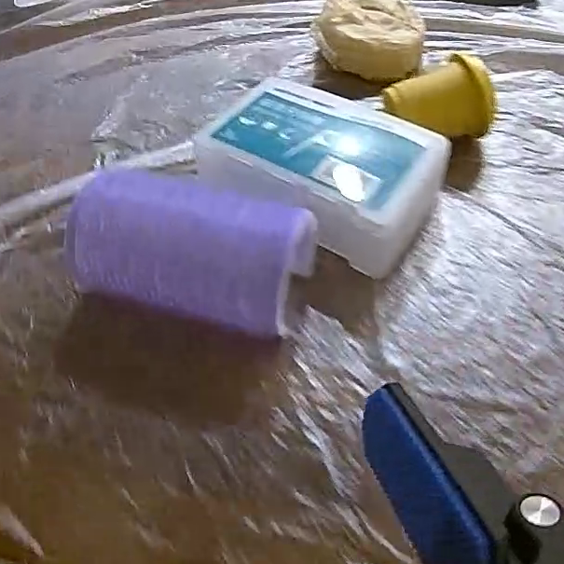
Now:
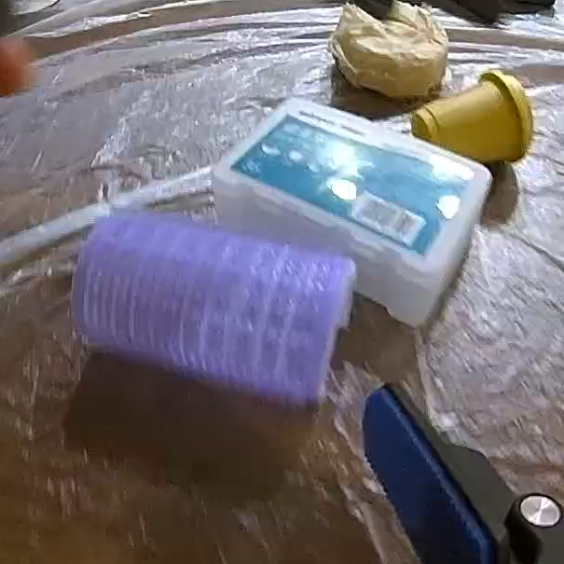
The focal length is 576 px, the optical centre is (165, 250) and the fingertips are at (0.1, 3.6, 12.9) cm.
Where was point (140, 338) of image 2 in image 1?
[124, 282]
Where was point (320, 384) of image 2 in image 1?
[281, 323]
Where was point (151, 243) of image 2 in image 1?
[134, 202]
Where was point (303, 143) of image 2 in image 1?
[276, 115]
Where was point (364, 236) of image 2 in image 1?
[325, 193]
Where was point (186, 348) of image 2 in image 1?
[164, 290]
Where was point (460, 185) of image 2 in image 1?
[417, 152]
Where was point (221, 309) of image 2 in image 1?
[195, 259]
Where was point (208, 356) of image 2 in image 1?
[183, 298]
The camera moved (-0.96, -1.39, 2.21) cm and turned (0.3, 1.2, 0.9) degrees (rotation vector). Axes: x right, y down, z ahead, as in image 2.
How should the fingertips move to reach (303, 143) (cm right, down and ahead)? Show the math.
Same point in image 1: (276, 115)
Lens distortion: small
Without the rotation = (276, 115) rotated by (-0.3, -1.2, -0.9) degrees = (261, 117)
Parallax in x = 261 − 303 = -42 px
Pixels from centre = 261 − 165 = 96 px
Depth = (focal length × move right − pixels from centre × move ahead) ÷ parallax = (576 × (-0.96) − 96 × 2.21) ÷ (-42) = (-552.96 − 212.16) ÷ (-42) = -765.12 ÷ (-42) = 18.2 cm
Right of the camera ≈ 4.5 cm
Down from the camera ≈ -3.5 cm
From the fingertips = (right, down, depth) − fingertips = (4.5, -3.5, 18.2) − (0.1, 3.6, 12.9) = (4.4, -7.1, 5.3) cm
If I closed now, would that point be between the fingertips? no
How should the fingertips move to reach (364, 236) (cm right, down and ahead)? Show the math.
Same point in image 1: (325, 193)
Lens distortion: small
Without the rotation = (325, 193) rotated by (-0.3, -1.2, -0.9) degrees = (311, 194)
Parallax in x = 311 − 364 = -53 px
Pixels from centre = 311 − 165 = 146 px
Depth = (focal length × move right − pixels from centre × move ahead) ÷ parallax = (576 × (-0.96) − 146 × 2.21) ÷ (-53) = (-552.96 − 322.66) ÷ (-53) = -875.62 ÷ (-53) = 16.5 cm
Right of the camera ≈ 6.0 cm
Down from the camera ≈ -0.4 cm
From the fingertips = (right, down, depth) − fingertips = (6.0, -0.4, 16.5) − (0.1, 3.6, 12.9) = (5.9, -4.0, 3.6) cm
If I closed now, would that point be between the fingertips? no
